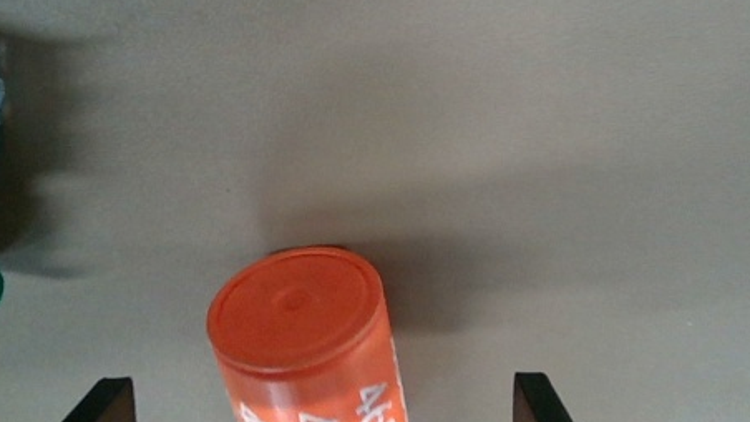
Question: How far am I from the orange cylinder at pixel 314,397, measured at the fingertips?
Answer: approx 11 millimetres

